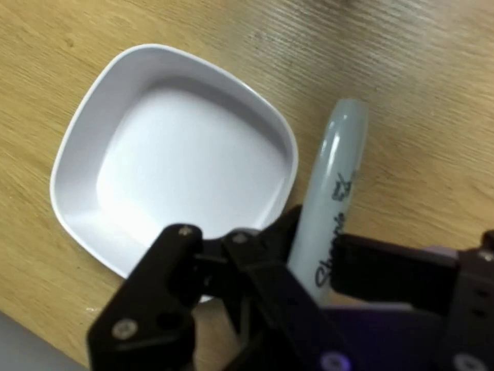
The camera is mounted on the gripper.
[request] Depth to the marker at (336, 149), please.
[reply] about 141 millimetres
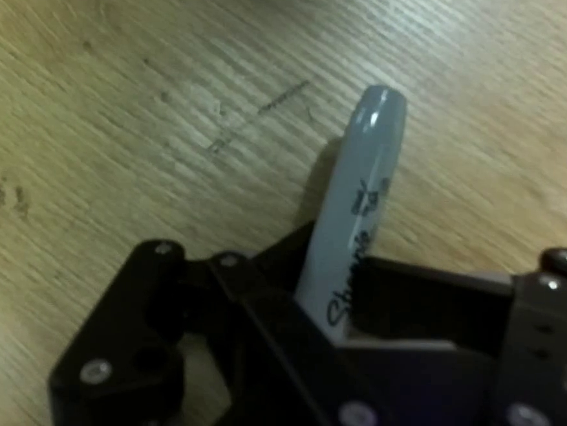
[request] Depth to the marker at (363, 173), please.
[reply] about 138 millimetres
